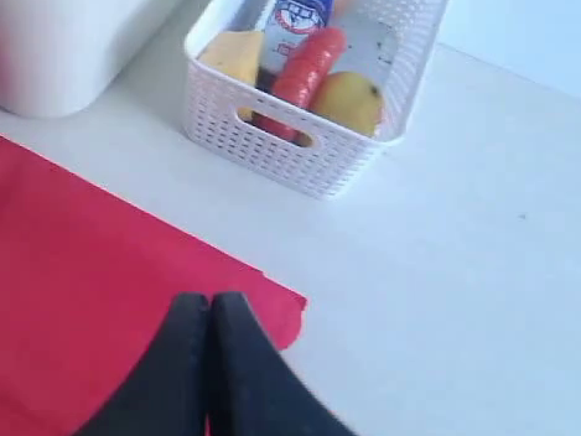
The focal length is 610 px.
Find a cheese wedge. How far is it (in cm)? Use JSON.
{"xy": [233, 57], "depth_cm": 39.5}
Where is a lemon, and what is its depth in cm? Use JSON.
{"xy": [351, 99], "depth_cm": 41.1}
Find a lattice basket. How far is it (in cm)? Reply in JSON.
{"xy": [307, 131], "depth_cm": 37.6}
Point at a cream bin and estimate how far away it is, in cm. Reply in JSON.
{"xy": [61, 32], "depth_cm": 35.1}
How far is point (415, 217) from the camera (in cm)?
44.1
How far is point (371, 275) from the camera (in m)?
0.411
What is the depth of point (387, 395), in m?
0.371
